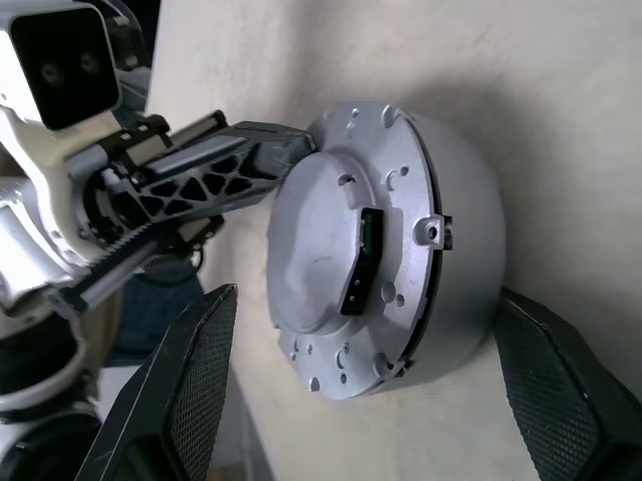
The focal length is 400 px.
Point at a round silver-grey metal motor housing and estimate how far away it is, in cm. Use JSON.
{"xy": [388, 165], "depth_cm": 9.5}
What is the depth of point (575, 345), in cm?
7.1
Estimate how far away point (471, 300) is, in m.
0.089
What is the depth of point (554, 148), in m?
0.091
